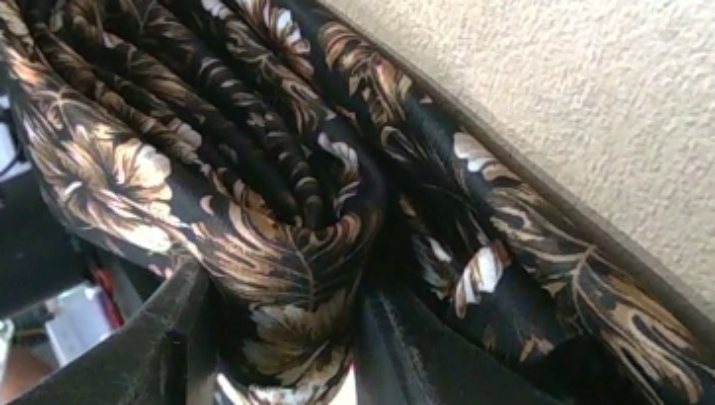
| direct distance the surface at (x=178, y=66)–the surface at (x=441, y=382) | 0.08 m. |
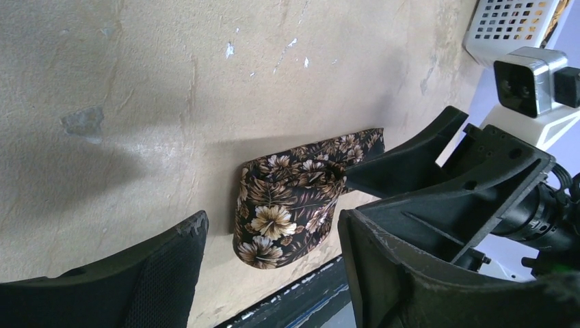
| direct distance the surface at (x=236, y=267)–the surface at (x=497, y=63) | 0.26 m. |
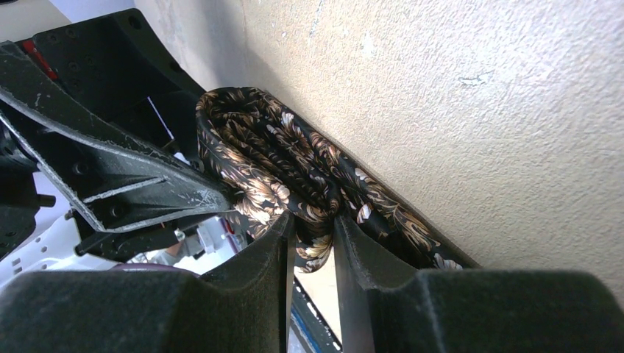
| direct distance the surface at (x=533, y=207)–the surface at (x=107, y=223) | 0.20 m. |
